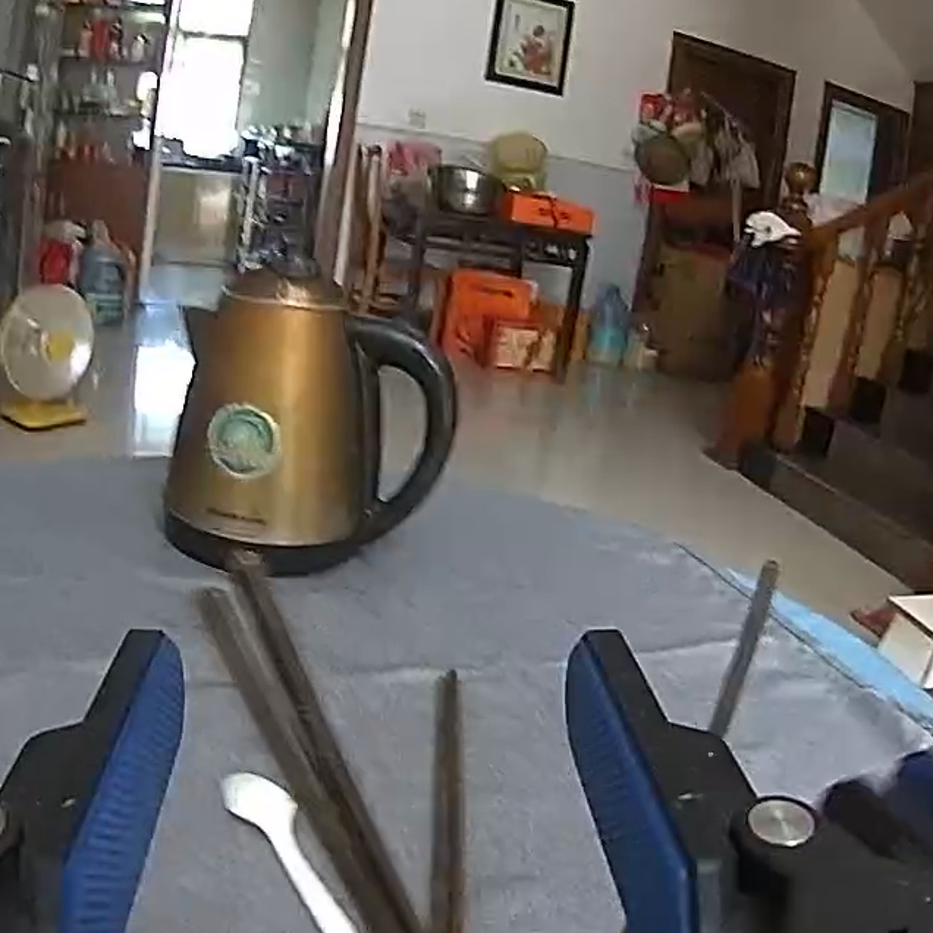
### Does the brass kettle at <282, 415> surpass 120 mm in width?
yes

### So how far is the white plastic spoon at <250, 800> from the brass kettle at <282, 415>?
0.292 m

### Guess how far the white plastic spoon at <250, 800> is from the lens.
0.409 m

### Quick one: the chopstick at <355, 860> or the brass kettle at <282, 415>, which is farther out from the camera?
the brass kettle

